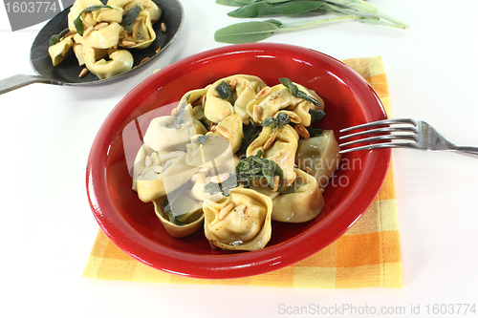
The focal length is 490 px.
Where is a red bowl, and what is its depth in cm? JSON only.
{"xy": [284, 238], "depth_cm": 35.7}
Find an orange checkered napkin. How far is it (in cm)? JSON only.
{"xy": [313, 271], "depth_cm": 34.6}
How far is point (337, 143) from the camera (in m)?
0.396
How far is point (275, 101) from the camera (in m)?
0.405
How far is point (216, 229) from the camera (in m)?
0.356
